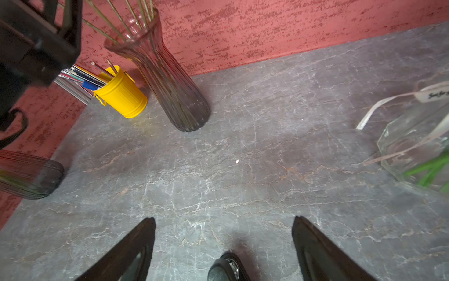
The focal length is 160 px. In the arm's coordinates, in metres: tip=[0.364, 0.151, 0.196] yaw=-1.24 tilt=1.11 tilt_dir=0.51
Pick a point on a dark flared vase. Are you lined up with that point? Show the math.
Dark flared vase: at (181, 100)
Where the gripper would land if lowered vertically: (263, 245)
Offset right in the picture ≈ -0.116 m
Offset up in the picture ≈ 0.226 m
Picture right, in the arm's axes = (cos(yaw), sin(yaw)) = (cos(-1.24), sin(-1.24)) = (0.325, -0.946)
Picture up, in the arm's axes = (-sin(yaw), cos(yaw)) = (0.946, 0.325)
Move = offset right × picture right + offset up × picture up = -0.116 × (0.325, -0.946) + 0.226 × (0.946, 0.325) = (0.176, 0.183) m
Target = tip + move = (0.364, 0.151) + (0.176, 0.183) = (0.540, 0.334) m
Length of the move = √(0.176² + 0.183²) = 0.254 m
Lined up (within 0.02 m)? 0.254 ≥ 0.02, so no
